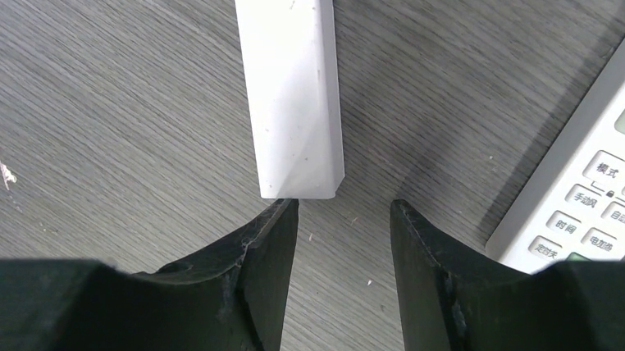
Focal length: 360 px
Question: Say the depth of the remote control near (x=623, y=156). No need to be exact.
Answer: About 113 mm

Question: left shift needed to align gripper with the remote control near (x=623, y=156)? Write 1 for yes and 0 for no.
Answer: 0

